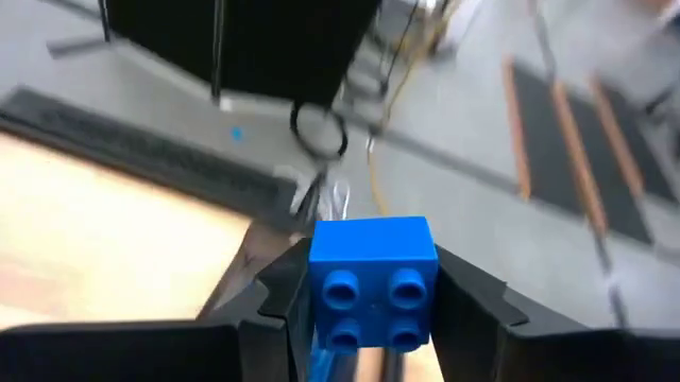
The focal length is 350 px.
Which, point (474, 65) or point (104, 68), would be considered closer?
point (104, 68)

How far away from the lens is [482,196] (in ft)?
6.045

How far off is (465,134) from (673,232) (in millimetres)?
1621

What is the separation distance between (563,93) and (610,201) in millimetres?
1040

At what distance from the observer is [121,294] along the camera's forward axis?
0.334 meters

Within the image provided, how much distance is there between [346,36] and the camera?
1350 mm

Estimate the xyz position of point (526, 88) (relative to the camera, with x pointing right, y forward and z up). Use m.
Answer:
(1.432, 2.637, 0.811)

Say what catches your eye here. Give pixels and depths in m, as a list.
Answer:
- blue brick (373, 278): 0.083 m

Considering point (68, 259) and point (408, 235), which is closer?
point (408, 235)

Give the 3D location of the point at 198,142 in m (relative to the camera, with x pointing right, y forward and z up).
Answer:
(-0.597, 1.420, 0.210)

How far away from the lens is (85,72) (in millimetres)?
1403

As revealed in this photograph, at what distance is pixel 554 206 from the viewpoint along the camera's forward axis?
78.98 inches

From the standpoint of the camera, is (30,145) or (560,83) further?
(560,83)

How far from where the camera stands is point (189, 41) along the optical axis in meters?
1.404

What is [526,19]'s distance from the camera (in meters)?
3.339

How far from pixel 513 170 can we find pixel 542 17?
2446 mm

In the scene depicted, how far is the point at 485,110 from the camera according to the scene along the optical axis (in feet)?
7.497

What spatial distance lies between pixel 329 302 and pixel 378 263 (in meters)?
0.015
